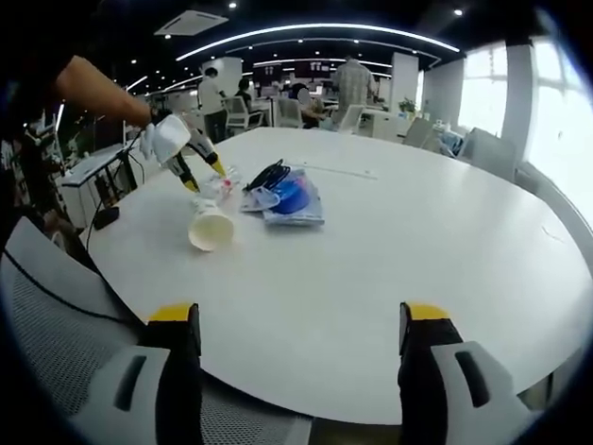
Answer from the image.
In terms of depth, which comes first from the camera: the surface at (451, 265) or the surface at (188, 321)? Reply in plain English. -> Closer: the surface at (188, 321)
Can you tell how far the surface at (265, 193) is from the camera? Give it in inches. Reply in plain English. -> It's 14.8 inches away.
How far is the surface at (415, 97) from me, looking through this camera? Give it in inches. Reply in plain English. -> The depth is 149.4 inches.
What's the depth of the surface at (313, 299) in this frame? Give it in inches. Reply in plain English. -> Around 9.6 inches.
